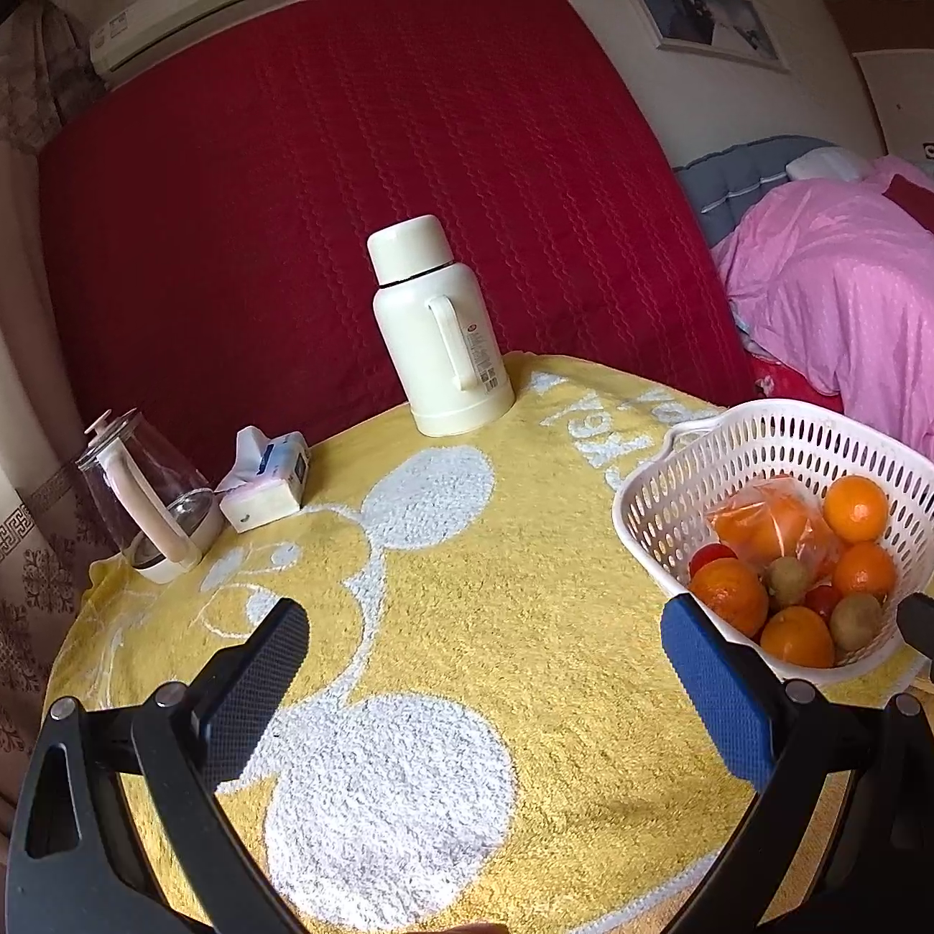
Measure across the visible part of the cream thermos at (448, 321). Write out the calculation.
Physical span: about 11.9 cm
Opposite edges: (385, 343), (487, 309)
Span in the image = sqrt((487 - 385)^2 + (343 - 309)^2) = 108 px
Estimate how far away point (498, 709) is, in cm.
21.2
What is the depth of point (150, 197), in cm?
70.9
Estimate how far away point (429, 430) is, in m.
0.52
